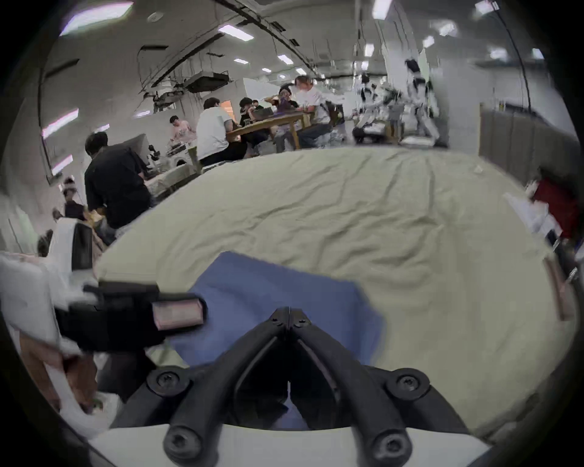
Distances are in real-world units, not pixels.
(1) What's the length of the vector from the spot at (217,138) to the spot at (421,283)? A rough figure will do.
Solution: The vector from the spot at (217,138) to the spot at (421,283) has a length of 204 cm.
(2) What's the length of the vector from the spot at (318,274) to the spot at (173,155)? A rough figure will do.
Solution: The vector from the spot at (318,274) to the spot at (173,155) has a length of 313 cm.
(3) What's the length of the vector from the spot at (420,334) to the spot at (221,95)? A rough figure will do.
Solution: The vector from the spot at (420,334) to the spot at (221,95) has a length of 842 cm.
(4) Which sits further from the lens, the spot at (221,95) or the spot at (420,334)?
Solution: Of the spot at (420,334) and the spot at (221,95), the more distant from the viewpoint is the spot at (221,95).
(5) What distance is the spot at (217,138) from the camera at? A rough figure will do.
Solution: The spot at (217,138) appears at a camera distance of 159 cm.
